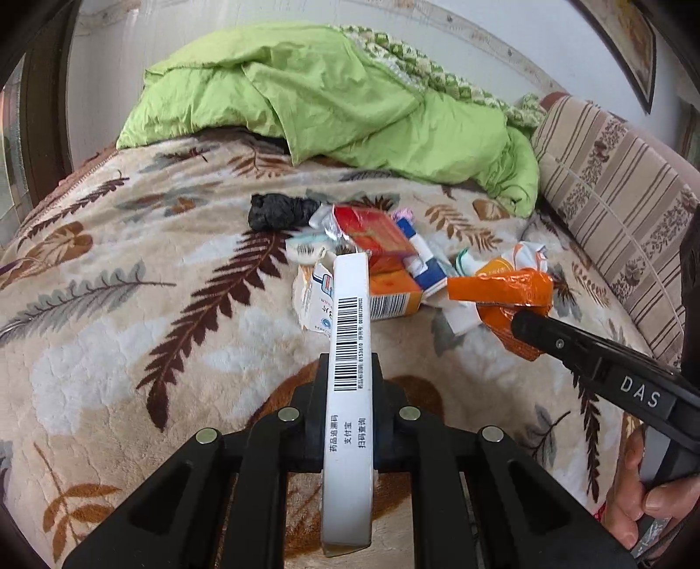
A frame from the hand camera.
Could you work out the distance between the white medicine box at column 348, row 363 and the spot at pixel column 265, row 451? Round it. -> 4 centimetres
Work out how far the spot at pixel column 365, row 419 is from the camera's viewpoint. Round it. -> 7 centimetres
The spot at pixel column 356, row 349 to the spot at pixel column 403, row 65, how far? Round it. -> 66 centimetres
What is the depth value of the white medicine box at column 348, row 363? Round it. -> 9 centimetres
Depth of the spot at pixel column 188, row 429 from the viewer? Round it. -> 12 centimetres
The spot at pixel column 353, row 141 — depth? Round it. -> 47 centimetres
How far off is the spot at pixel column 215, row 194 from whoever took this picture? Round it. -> 31 centimetres
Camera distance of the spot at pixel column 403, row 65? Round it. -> 45 centimetres
